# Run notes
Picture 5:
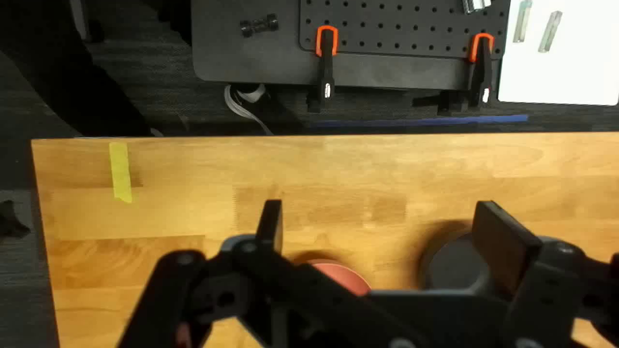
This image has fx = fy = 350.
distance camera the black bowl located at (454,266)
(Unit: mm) 584 millimeters.
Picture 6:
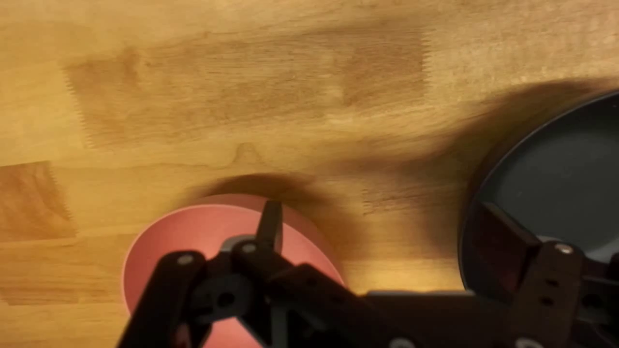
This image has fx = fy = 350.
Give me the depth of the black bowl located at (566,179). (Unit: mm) 242 millimeters.
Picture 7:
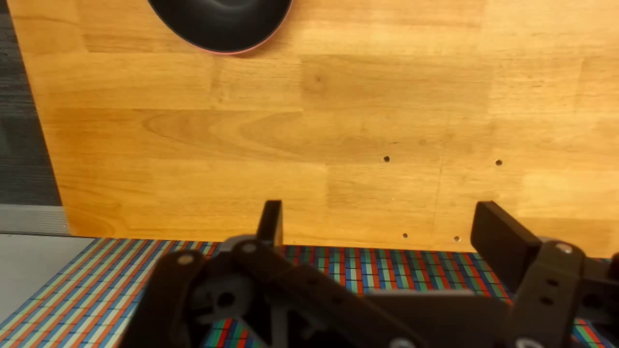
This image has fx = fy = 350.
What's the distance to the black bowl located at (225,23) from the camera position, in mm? 435 millimeters.
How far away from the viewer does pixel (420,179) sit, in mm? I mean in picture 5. 562 millimeters.
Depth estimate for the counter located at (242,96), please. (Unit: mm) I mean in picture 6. 263 millimeters.
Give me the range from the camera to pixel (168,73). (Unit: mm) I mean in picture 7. 498 millimeters.
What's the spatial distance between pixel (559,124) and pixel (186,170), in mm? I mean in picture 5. 1586 millimeters.
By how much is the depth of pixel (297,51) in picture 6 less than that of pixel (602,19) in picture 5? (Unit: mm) 320 millimeters.
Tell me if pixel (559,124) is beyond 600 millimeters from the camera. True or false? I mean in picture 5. True.
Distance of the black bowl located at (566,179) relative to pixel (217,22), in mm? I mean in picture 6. 263 millimeters.
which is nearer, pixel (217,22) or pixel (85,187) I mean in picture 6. Pixel (217,22).
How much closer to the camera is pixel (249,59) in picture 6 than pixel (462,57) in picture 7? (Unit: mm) 210 millimeters.
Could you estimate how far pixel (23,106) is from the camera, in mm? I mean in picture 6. 296 millimeters.
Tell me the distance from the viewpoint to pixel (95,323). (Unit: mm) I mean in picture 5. 548 millimeters.
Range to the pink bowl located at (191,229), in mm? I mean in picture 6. 290 millimeters.
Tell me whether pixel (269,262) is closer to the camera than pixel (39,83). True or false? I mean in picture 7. True.
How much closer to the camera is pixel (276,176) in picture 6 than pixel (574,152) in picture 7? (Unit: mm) 221 millimeters.
